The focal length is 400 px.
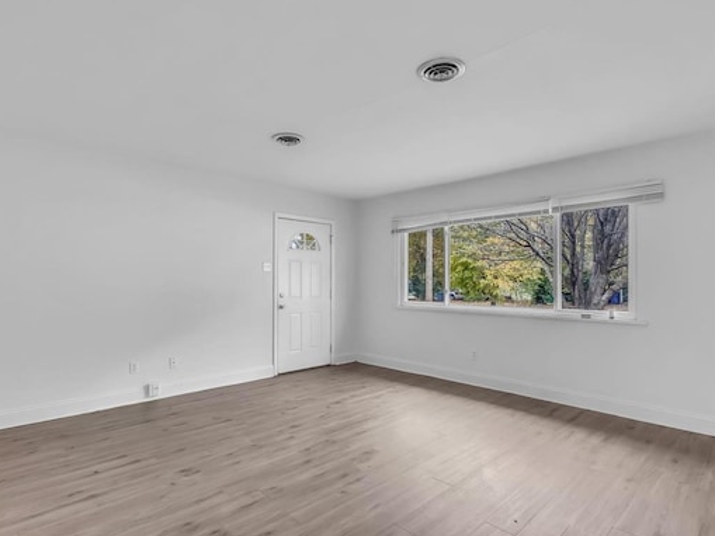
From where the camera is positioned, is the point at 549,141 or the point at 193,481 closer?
the point at 193,481

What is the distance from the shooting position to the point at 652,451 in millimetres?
2985

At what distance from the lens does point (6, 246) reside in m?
3.41

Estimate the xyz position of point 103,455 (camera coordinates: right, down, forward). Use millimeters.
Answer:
(-1814, 1335, 2857)

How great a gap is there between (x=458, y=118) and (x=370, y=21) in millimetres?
1324

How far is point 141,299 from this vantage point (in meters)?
4.13

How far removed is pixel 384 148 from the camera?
3.79 m

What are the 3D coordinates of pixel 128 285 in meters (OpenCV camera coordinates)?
(-2.32, 0.18, 4.06)

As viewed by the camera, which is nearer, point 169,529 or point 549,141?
point 169,529

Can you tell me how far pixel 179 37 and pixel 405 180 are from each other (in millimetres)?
3277

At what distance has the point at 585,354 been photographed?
13.1 ft

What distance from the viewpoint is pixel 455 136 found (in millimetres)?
3472

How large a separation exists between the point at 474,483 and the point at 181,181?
402 cm

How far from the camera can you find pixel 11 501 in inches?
88.7

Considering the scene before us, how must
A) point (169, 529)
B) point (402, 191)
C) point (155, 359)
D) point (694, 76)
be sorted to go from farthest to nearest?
point (402, 191) → point (155, 359) → point (694, 76) → point (169, 529)

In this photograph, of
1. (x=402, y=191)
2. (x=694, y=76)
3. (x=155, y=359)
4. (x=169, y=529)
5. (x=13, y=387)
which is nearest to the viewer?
(x=169, y=529)

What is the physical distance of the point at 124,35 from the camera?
207cm

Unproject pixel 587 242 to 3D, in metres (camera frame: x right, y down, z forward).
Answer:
(2.32, -0.26, 4.12)

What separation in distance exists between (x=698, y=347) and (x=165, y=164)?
5.30 m

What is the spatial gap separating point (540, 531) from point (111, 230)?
422cm

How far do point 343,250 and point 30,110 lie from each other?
396 centimetres

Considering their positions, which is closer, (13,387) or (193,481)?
(193,481)

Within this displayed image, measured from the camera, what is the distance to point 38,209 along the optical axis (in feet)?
11.7
